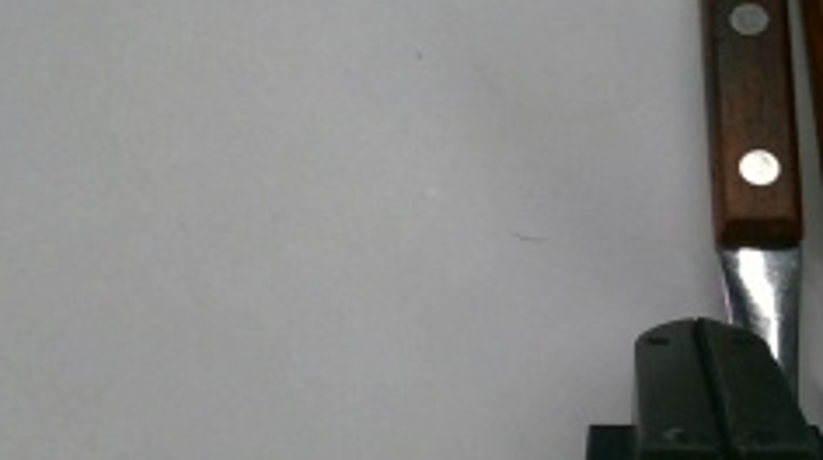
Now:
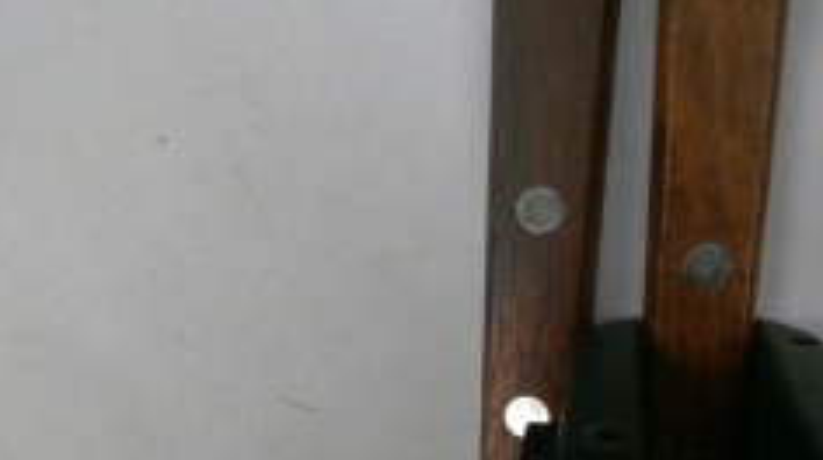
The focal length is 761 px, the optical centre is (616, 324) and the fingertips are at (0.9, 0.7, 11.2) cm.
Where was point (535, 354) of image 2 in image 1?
[760, 117]
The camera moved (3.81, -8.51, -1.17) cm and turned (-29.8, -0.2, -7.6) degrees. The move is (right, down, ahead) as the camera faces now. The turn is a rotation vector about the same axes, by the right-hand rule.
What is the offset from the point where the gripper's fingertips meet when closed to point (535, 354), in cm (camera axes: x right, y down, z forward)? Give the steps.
In image 1: (760, 117)
Lens distortion: small
With the camera's turn undone = (760, 117) rotated by (29.8, 0.2, 7.6) degrees = (882, -402)
Parallax in y = -402 - 354 = -756 px
Pixels from centre = -402 - 324 = -726 px
Depth = (focal length × move down - pixels from centre × move ahead) / parallax = (761 × (-8.51) - (-726) × (-1.17)) / (-756) = (-6476.11 - 849.42) / (-756) = -7325.53 / (-756) = 9.7 cm
Right of the camera = (x - centre x) × depth / focal length = (535 - 616) × 9.7 / 761 = -1.0 cm
Down from the camera = (y - centre y) × depth / focal length = (354 - 324) × 9.7 / 761 = 0.4 cm
Offset = (right, down, depth) - fingertips = (-1.0, 0.4, 9.7) - (0.9, 0.7, 11.2) = (-1.9, -0.3, -1.5) cm
Between the fingers? yes
